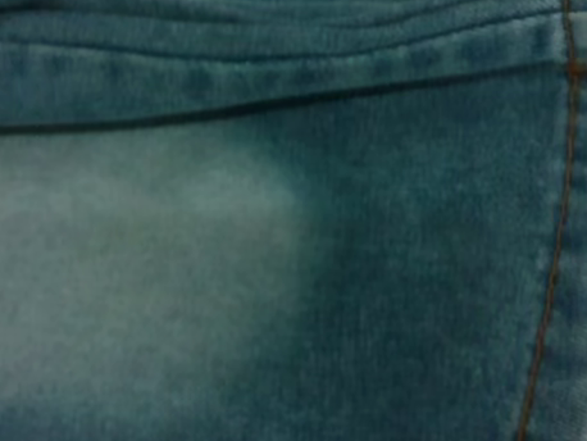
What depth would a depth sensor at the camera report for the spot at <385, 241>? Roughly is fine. 9 inches
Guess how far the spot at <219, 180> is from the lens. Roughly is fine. 9 inches
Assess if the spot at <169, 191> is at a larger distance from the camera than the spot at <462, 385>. Yes
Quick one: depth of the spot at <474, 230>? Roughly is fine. 8 inches
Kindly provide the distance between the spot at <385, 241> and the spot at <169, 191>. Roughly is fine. 3 inches
